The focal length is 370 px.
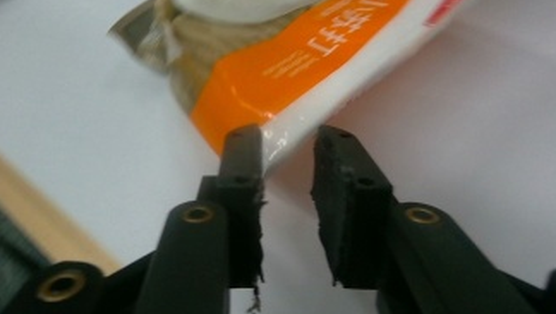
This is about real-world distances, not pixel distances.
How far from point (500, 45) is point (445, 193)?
0.08 meters

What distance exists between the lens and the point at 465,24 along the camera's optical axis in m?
0.18

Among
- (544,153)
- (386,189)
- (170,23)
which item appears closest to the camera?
(386,189)

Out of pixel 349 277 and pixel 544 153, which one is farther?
pixel 544 153

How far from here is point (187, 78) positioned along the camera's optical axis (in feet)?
0.48

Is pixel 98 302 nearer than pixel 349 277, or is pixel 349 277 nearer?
pixel 98 302

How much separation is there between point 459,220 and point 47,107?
0.22 meters

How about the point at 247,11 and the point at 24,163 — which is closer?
the point at 247,11

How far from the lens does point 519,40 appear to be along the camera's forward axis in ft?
0.57

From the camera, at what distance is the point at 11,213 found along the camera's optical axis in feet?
0.66

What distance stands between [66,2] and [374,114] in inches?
10.12

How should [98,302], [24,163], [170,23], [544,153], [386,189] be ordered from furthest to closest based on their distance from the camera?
[24,163]
[170,23]
[544,153]
[386,189]
[98,302]

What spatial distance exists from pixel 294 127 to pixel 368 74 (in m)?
0.03

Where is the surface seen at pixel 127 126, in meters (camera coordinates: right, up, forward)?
(-0.080, 0.016, 0.192)

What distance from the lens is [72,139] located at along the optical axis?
0.20 m

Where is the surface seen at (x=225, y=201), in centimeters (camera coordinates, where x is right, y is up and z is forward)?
(-1.1, -0.9, 7.6)

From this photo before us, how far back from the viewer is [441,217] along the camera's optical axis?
0.07m

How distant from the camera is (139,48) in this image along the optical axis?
0.622 feet

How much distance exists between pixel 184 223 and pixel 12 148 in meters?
0.19

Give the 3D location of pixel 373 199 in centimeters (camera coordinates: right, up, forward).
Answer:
(1.9, -0.8, 7.5)

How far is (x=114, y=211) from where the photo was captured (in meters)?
0.17

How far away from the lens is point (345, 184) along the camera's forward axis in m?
0.08

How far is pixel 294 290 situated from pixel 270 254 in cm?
1.6
